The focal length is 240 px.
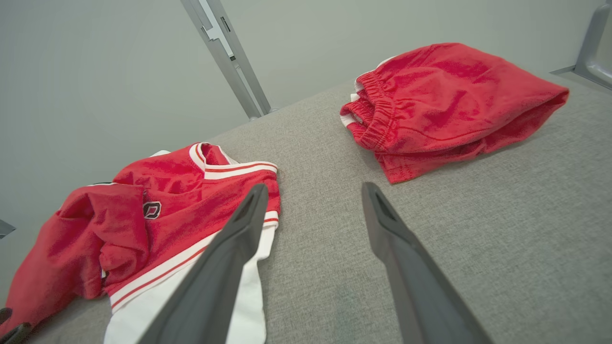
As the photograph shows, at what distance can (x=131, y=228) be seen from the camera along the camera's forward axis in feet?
0.70

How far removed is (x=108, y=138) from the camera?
2.254ft

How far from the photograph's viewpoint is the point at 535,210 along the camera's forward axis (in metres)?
0.16

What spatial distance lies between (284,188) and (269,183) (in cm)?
2.0

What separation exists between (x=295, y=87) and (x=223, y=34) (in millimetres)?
233

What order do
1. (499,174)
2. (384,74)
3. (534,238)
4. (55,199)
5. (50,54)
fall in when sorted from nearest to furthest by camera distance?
1. (534,238)
2. (499,174)
3. (384,74)
4. (50,54)
5. (55,199)

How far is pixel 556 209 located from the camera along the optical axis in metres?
0.15

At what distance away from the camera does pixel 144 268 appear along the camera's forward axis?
212 millimetres

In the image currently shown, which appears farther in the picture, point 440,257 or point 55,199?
point 55,199

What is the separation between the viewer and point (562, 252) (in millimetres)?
137

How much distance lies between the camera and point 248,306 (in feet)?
0.55

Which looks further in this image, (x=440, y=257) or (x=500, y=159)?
(x=500, y=159)

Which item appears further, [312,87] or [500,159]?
[312,87]

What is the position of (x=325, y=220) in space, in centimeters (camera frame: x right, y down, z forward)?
(1.7, 4.2, 20.1)

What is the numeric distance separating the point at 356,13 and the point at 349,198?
59.0 cm

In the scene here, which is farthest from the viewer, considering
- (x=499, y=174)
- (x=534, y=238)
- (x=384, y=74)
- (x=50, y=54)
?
(x=50, y=54)

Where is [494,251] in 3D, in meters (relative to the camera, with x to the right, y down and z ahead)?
(0.122, 0.052, 0.148)

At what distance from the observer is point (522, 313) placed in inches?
4.92

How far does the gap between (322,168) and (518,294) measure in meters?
0.17

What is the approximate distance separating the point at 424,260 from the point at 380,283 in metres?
0.10

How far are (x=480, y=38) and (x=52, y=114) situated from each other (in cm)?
122.4

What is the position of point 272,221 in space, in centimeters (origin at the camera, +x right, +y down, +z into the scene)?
(-2.8, 4.3, 20.3)

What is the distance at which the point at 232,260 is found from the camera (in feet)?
0.24
